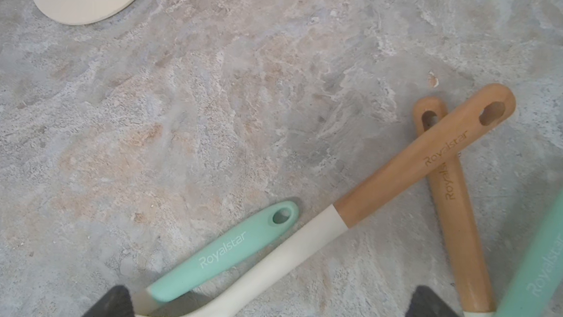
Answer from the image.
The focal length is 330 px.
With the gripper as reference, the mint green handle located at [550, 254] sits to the right.
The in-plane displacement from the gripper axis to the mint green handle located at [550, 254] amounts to 158 millimeters to the right and 62 millimeters down.
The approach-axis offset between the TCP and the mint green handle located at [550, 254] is 71 millimeters.
